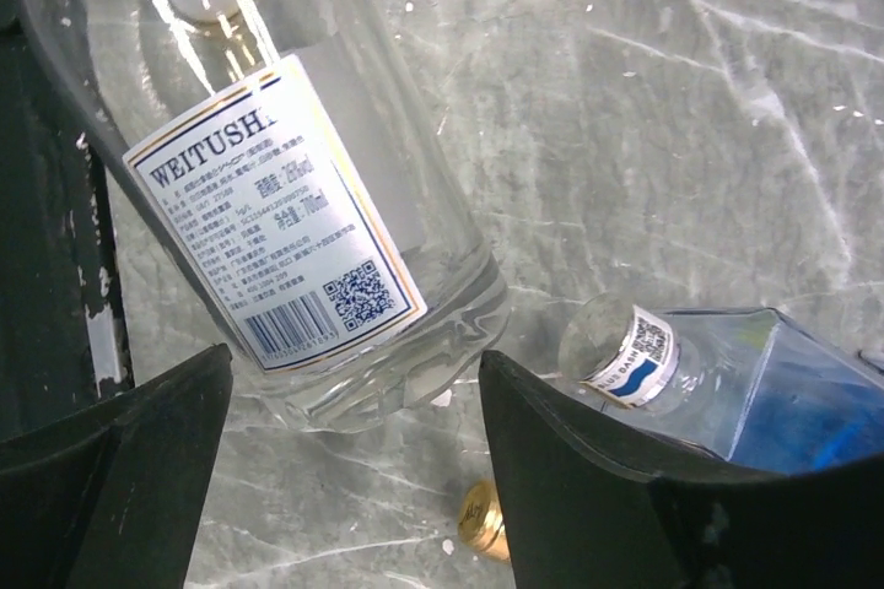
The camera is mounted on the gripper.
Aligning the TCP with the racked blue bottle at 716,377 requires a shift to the right.
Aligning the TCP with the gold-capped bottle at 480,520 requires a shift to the right.
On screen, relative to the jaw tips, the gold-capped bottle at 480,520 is lower.
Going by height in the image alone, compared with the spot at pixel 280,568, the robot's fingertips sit higher.
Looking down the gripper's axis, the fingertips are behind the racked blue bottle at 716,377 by 0.007 m.
